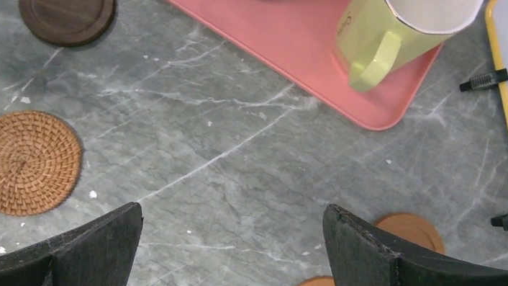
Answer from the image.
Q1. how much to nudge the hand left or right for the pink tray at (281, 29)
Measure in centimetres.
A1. 4.4 right

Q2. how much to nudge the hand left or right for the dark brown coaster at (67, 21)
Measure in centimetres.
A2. 16.8 left

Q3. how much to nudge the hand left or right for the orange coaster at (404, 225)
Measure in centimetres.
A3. 17.0 right

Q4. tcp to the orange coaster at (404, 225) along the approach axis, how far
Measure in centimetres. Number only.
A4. 8.2

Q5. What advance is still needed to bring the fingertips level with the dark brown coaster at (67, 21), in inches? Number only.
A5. 8.8

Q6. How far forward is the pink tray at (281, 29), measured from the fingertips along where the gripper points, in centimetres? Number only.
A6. 24.2

